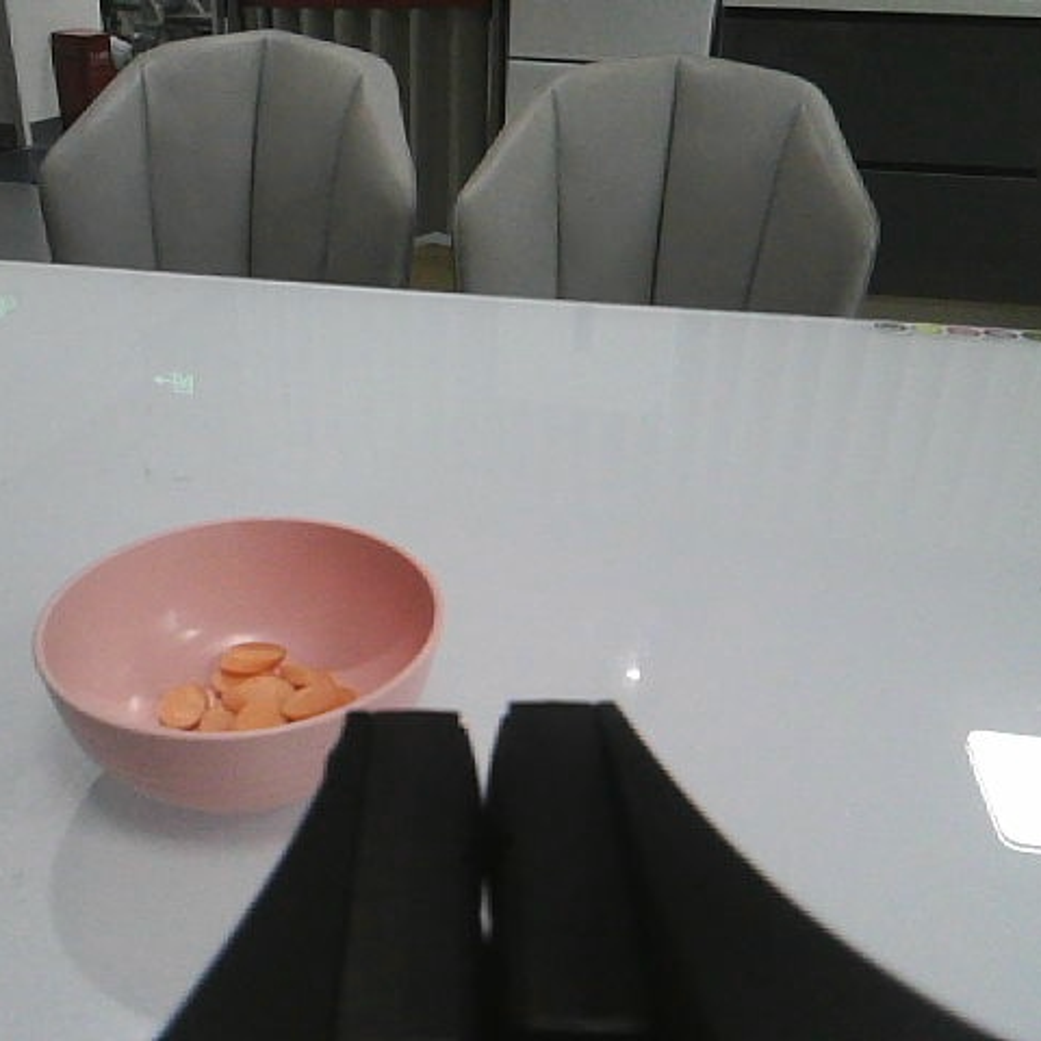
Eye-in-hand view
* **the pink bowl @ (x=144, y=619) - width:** 12.4 centimetres
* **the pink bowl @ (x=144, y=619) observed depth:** 39.8 centimetres
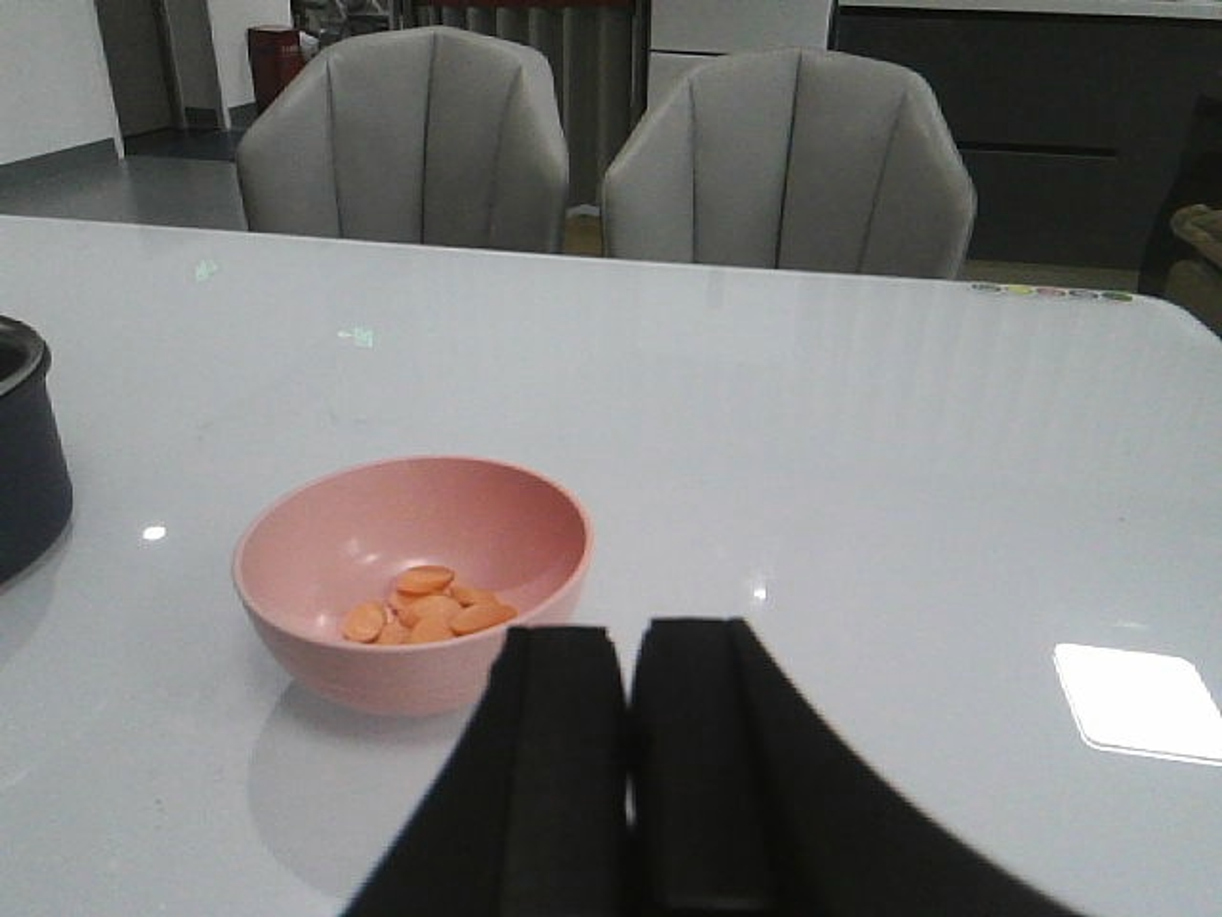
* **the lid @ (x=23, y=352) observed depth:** 43.7 centimetres
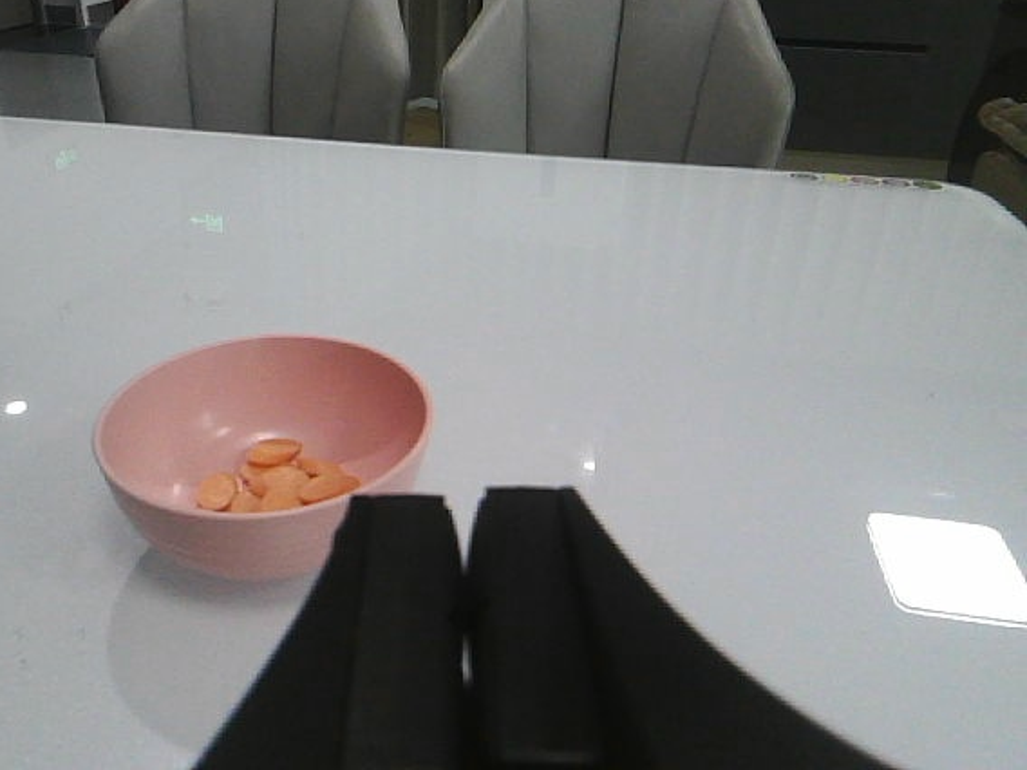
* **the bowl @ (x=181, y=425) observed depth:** 39.8 centimetres
